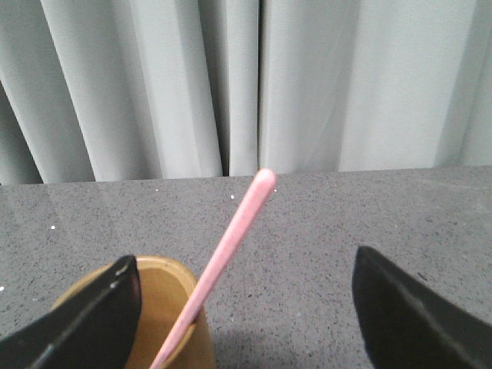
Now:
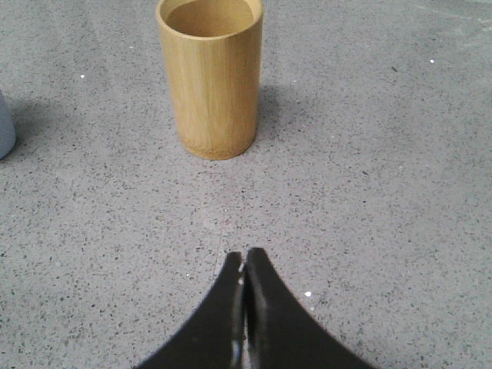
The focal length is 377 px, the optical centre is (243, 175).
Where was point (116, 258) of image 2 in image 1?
out of view
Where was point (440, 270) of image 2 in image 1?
out of view
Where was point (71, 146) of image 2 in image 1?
out of view
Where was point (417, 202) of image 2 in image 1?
out of view
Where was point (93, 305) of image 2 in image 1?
out of view
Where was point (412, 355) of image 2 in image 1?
out of view
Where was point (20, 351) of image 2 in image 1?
out of view
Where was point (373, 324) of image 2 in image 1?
out of view
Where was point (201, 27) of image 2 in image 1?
[159, 303]
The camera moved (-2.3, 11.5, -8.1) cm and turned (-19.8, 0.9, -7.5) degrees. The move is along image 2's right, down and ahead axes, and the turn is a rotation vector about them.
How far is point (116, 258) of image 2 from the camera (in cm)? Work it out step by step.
Same point in image 1: out of view, so can't triangulate
Depth by eye ≈ 29.5 cm
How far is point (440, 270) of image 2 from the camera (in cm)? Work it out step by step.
Same point in image 1: out of view, so can't triangulate
Depth by eye ≈ 29.6 cm
